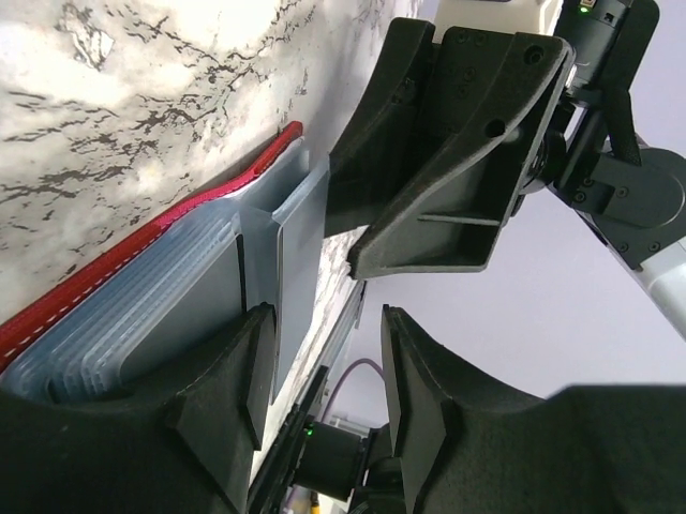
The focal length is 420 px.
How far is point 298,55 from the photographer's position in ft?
0.549

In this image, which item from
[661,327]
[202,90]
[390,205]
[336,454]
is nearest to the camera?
[202,90]

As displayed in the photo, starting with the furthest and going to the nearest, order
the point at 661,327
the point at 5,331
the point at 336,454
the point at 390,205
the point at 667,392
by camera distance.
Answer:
the point at 661,327 > the point at 336,454 > the point at 390,205 > the point at 5,331 > the point at 667,392

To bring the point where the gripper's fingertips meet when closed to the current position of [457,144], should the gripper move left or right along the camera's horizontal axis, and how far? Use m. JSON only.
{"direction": "right", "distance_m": 0.051}

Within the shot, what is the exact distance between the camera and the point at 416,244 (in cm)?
17.3

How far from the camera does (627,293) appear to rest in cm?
57.5

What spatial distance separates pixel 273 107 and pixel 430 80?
8.6cm

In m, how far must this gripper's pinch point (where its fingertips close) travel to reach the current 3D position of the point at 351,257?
0.022

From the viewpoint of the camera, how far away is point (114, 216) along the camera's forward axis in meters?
0.092

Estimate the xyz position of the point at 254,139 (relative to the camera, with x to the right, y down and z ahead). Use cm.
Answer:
(-3.3, -4.4, 15.0)

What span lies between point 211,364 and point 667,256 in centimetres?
27.9

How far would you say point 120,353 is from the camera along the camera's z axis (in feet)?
0.261

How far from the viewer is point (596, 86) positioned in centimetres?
24.2

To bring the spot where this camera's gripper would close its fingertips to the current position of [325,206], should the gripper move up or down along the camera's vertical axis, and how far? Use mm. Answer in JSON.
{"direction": "up", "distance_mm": 42}

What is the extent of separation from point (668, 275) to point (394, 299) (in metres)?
0.432

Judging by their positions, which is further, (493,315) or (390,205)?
(493,315)

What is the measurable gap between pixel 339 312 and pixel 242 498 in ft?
1.339

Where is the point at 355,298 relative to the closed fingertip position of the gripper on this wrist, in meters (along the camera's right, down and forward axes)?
(0.019, 0.034, 0.470)

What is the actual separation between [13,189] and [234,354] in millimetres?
54

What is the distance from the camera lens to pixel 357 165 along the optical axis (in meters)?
0.188

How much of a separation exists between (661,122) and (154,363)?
0.604 meters

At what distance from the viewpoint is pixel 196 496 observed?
7.6 centimetres

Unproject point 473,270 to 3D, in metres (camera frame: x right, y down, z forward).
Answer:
(0.058, 0.004, 0.194)

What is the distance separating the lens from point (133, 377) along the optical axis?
0.277 feet

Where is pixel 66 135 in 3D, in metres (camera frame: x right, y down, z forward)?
(-0.050, -0.023, 0.074)

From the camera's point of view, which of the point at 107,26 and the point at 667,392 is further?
the point at 107,26

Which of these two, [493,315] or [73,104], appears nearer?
[73,104]
